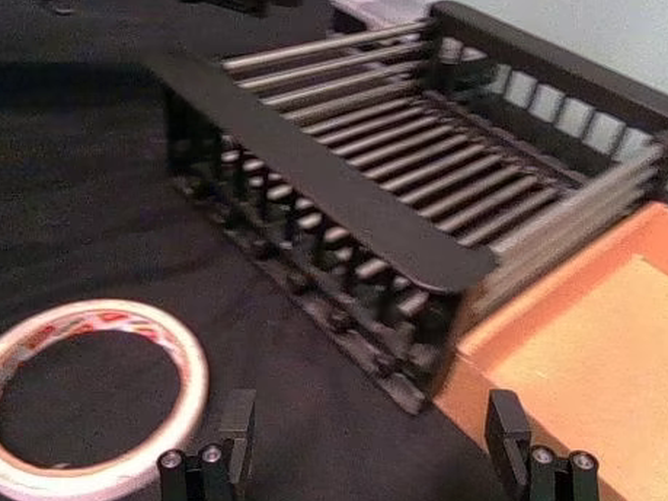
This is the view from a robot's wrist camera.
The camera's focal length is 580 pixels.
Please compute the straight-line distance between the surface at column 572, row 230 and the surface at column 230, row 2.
Just about 23.3 centimetres.
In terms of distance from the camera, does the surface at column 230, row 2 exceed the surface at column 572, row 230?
yes
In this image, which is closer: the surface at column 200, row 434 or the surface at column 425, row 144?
The surface at column 200, row 434 sits closer.
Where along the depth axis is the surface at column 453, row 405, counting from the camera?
It's 25.1 centimetres away.
